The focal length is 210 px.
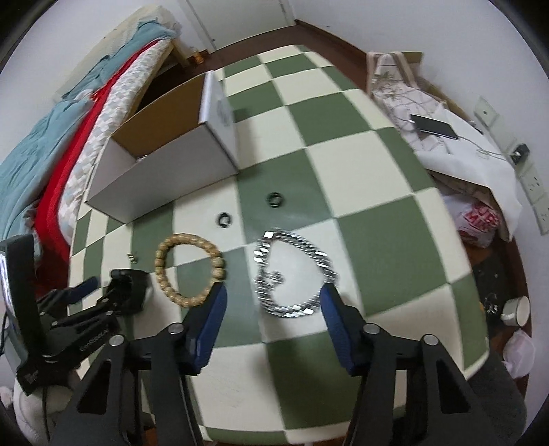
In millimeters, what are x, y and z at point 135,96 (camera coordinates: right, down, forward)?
(-578, -573, 605)

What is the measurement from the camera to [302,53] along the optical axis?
267mm

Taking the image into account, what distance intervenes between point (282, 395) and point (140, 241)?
0.212 m

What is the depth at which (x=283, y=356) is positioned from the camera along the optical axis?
134 mm

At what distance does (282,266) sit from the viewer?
6.19 inches

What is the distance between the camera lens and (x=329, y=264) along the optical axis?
148mm

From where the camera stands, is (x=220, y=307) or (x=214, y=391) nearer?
(x=220, y=307)

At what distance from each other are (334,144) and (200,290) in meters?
0.179

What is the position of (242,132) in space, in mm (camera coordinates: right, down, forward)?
(-35, -114, 220)

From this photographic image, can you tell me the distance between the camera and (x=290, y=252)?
0.159 m

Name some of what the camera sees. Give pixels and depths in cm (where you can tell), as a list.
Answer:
- silver chain bracelet [295,271]
- phone [434,127]: 39.8 cm
- cup [515,310]
- white cardboard box [165,172]: 17.1 cm
- wooden bead bracelet [190,266]

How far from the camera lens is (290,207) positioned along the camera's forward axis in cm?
17.2

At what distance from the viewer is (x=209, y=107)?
148mm

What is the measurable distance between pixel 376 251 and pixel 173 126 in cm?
28.1

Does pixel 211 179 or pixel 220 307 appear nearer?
pixel 220 307

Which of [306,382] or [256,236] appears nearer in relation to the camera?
[306,382]

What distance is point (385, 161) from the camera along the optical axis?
163 millimetres

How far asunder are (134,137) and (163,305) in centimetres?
23.1
